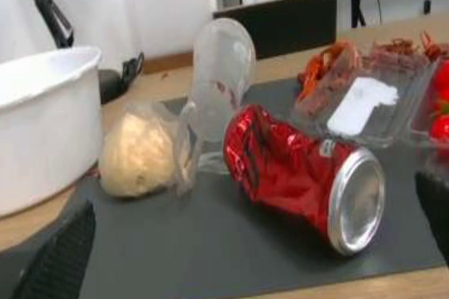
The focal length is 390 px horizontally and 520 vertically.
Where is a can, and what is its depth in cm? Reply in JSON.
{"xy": [328, 182], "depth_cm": 25.5}
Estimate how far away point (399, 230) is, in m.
0.29
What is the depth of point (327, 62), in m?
0.53
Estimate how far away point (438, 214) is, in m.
0.11
